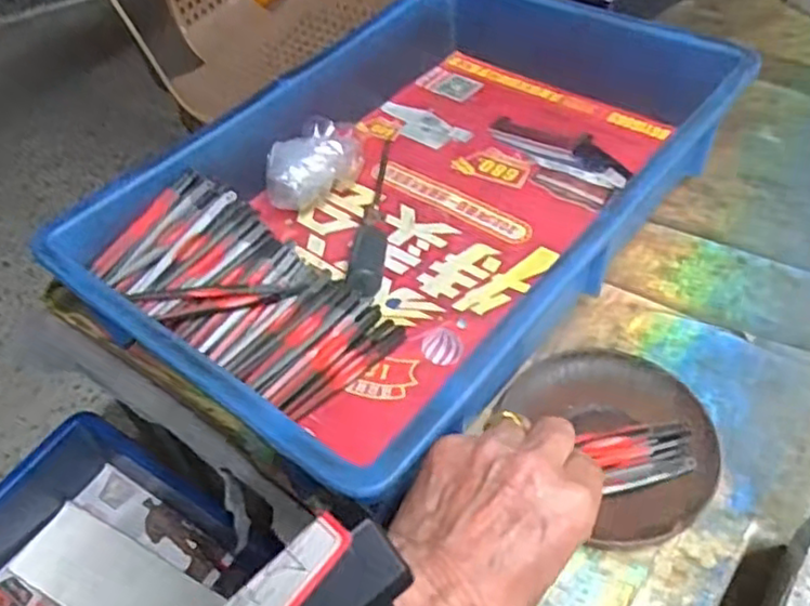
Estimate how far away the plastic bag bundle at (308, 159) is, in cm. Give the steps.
Edges: (266, 164), (362, 164)
Actual size across the view ≈ 7.2 cm
Apparent size = 362 - 266 = 96 px
Focal length ≈ 720 px
Distance = focal length * actual size / apparent size = 720 * 7.2 / 96 = 54.0 cm
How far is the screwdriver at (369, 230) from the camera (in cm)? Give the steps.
Edges: (391, 140), (359, 295)
Actual size across the view ≈ 11.5 cm
Apparent size = sqrt((391 - 359)^2 + (295 - 140)^2) = 158 px
Distance = focal length * actual size / apparent size = 720 * 11.5 / 158 = 52.4 cm
